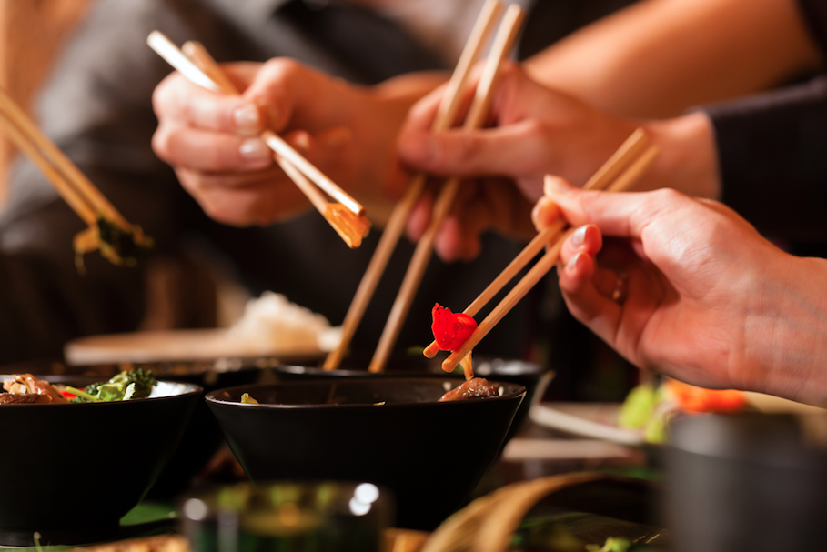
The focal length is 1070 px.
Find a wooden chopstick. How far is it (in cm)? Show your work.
Position in the image: (544, 265)
Edge pixels: (444, 369), (655, 147)
Span in pixels = √((655 − 444)² + (369 − 147)²) = 306 px
Actual span ≈ 14.5 cm
Depth = focal length × actual span ÷ span in pixels = 1070 × 14.5 ÷ 306 = 50.7 cm
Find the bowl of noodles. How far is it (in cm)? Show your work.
Position in the image: (370, 437)
Edge pixels: (217, 418), (499, 448)
Span in pixels = √((499 − 217)² + (448 − 418)²) = 284 px
Actual span ≈ 11.0 cm
Depth = focal length × actual span ÷ span in pixels = 1070 × 11.0 ÷ 284 = 41.4 cm
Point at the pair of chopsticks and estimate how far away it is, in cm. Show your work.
Position in the image: (555, 239)
Edge pixels: (442, 368), (648, 137)
Span in pixels = √((648 − 442)² + (368 − 137)²) = 310 px
Actual span ≈ 15.7 cm
Depth = focal length × actual span ÷ span in pixels = 1070 × 15.7 ÷ 310 = 54.2 cm
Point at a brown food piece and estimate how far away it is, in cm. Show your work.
Position in the image: (471, 390)
Edge pixels: (439, 399), (496, 387)
Span in pixels = √((496 − 439)² + (399 − 387)²) = 58 px
Actual span ≈ 2.4 cm
Depth = focal length × actual span ÷ span in pixels = 1070 × 2.4 ÷ 58 = 44.3 cm
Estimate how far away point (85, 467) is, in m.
0.417
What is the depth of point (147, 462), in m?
0.434
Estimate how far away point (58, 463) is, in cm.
41.2
